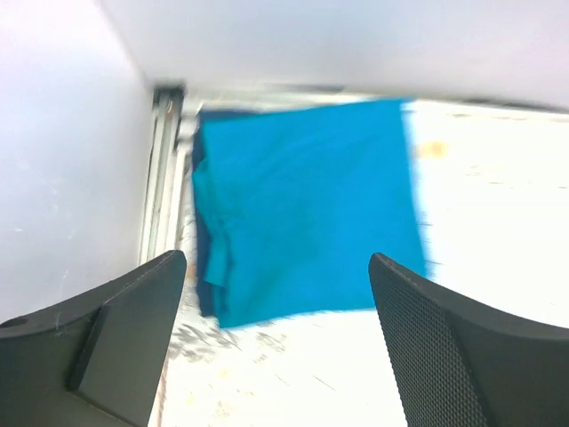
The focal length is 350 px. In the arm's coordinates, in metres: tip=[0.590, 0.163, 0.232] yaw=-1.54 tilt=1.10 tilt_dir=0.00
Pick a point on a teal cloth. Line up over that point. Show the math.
Teal cloth: pixel (305, 191)
Spot straight below the gripper: (265, 278)
Gap right in the picture ≈ 0.037 m
Gap up in the picture ≈ 0.082 m
Picture right, in the arm's axes = (cos(yaw), sin(yaw)) = (cos(-1.54), sin(-1.54)) = (0.031, -1.000)
Picture up, in the arm's axes = (-sin(yaw), cos(yaw)) = (1.000, 0.031)
Move = gap right × picture right + gap up × picture up = 0.037 × (0.031, -1.000) + 0.082 × (1.000, 0.031) = (0.083, -0.034) m
Target = tip + move = (0.590, 0.163) + (0.083, -0.034) = (0.673, 0.129) m
Length of the move = √(0.083² + (-0.034)²) = 0.090 m
Lined up to begin with (within 0.02 m)? 0.090 ≥ 0.02, so no
